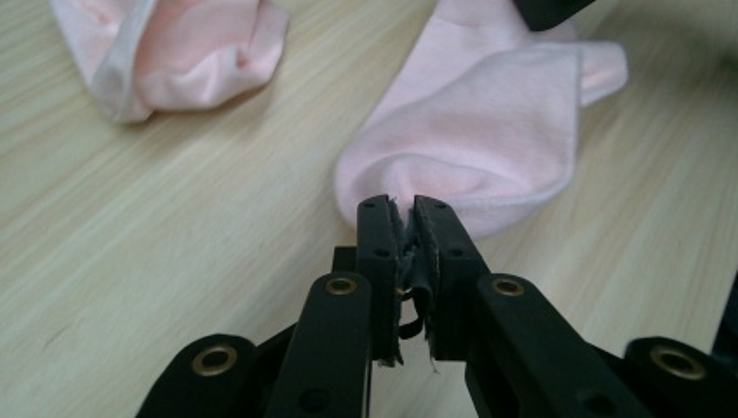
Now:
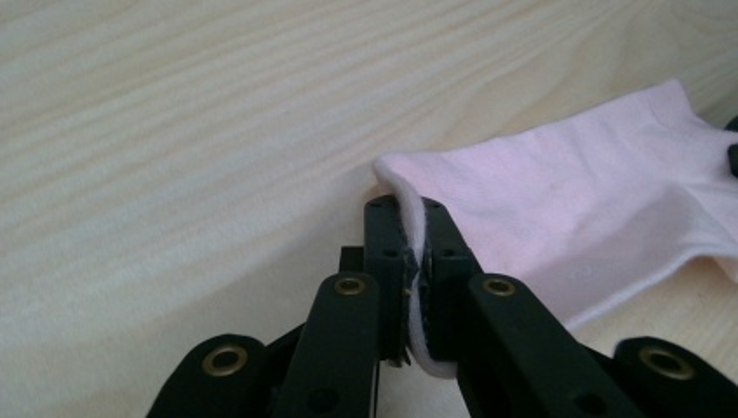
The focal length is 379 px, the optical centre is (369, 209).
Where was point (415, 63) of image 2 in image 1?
out of view
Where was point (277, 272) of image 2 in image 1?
[35, 144]
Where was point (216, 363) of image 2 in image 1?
on the gripper
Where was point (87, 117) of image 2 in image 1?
out of view
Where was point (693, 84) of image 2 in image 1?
out of view
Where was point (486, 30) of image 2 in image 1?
out of view
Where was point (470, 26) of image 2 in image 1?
out of view
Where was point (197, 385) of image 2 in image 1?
on the gripper
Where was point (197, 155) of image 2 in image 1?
out of view
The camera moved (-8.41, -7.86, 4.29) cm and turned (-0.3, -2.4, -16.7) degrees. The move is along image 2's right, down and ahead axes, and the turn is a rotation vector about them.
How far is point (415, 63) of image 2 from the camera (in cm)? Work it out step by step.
Same point in image 1: out of view, so can't triangulate
Depth: about 14.6 cm
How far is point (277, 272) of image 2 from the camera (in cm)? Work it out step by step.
Same point in image 1: (35, 144)
Lens distortion: small
With the camera's turn undone = (35, 144) rotated by (0.3, 2.4, 16.7) degrees = (93, 56)
Parallax in y = 56 - 272 = -216 px
Pixels from centre = 56 - 209 = -153 px
Depth = (focal length * move down - pixels from centre * move ahead) / parallax = (379 * (-7.86) - (-153) * 4.29) / (-216) = (-2978.94 - (-656.37)) / (-216) = -2322.57 / (-216) = 10.8 cm
